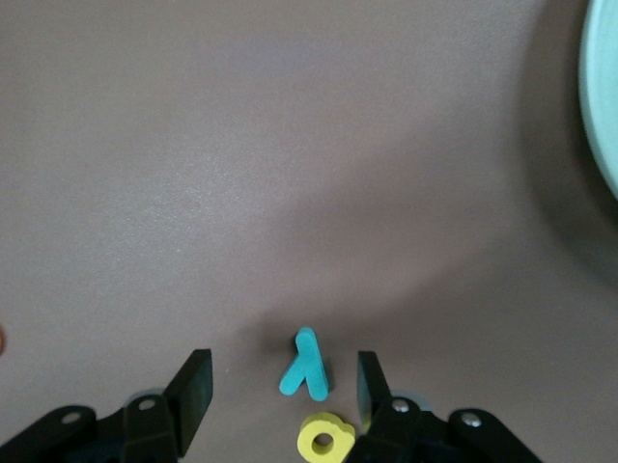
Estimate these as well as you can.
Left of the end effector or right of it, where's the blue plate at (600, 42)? Right.
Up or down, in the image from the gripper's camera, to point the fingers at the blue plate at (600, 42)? Up.
